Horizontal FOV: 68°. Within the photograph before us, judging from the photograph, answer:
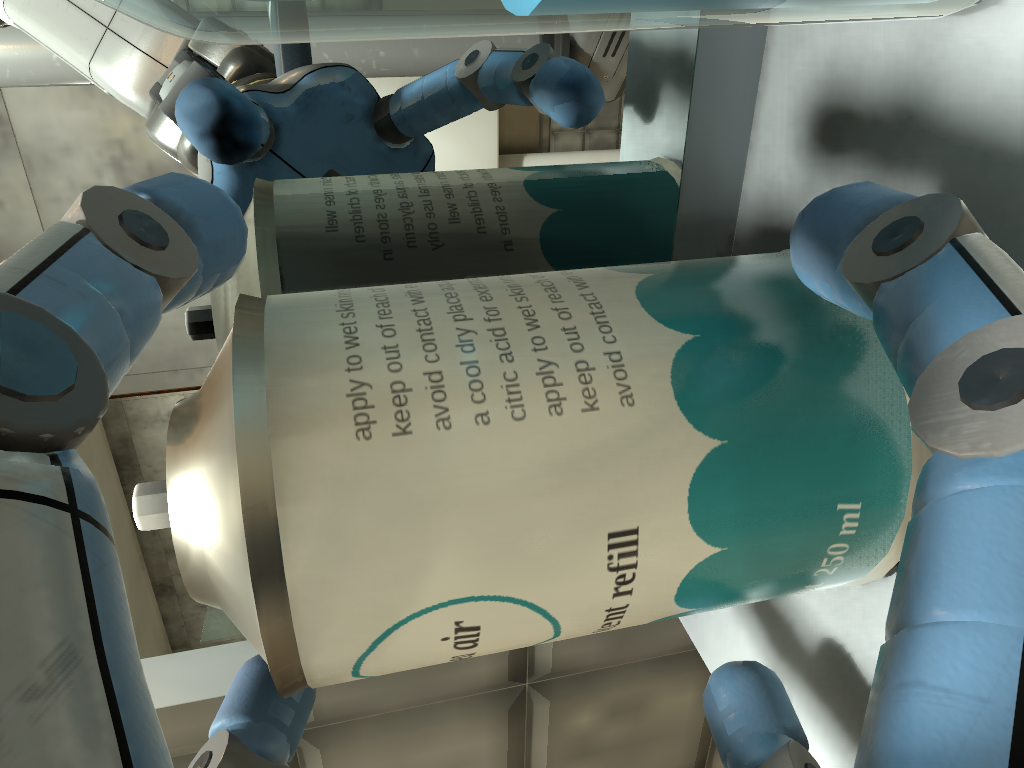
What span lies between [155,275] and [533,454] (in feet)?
0.168

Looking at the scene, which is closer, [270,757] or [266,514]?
[266,514]

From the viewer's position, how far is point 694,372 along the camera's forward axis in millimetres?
111

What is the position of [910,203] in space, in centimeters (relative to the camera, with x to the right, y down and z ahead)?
(4.5, -2.0, 8.5)

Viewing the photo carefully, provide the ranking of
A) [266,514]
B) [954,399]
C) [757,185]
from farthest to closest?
[757,185] > [266,514] > [954,399]

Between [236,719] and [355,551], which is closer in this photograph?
[355,551]

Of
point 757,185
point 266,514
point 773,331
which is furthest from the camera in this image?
point 757,185

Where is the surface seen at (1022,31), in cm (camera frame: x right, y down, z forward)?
(6.4, -4.4, 9.6)

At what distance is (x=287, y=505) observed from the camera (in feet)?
0.315

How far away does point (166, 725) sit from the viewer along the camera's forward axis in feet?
0.713

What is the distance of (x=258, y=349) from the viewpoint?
10.4cm

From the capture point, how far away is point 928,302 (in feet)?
0.235

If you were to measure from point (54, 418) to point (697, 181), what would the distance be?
135 millimetres

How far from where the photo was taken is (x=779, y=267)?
12.9 centimetres

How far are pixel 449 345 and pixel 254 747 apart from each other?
0.256 ft

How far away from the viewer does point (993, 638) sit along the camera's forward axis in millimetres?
46

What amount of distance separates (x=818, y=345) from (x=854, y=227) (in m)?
0.030

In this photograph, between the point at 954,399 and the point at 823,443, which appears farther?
the point at 823,443

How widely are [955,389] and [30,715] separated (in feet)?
0.224

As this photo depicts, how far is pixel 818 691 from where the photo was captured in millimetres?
157

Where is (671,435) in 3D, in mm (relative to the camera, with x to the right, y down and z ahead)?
(23, 7, 108)

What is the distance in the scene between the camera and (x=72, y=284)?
69 mm

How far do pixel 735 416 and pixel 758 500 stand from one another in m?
0.013
